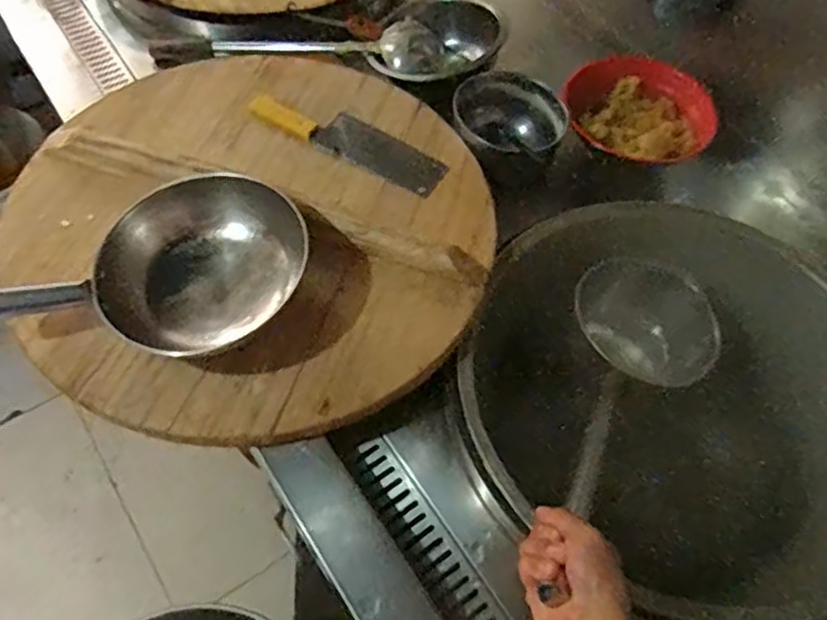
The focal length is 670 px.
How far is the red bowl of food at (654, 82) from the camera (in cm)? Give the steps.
Edge pixels: (563, 84), (716, 134)
Physical size: about 23.0 cm
Size in the image = sqrt((716 - 563)^2 + (134 - 84)^2) = 161 px
Distance = focal length * physical size / size in the image = 670 * 23.0 / 161 = 95.7 cm
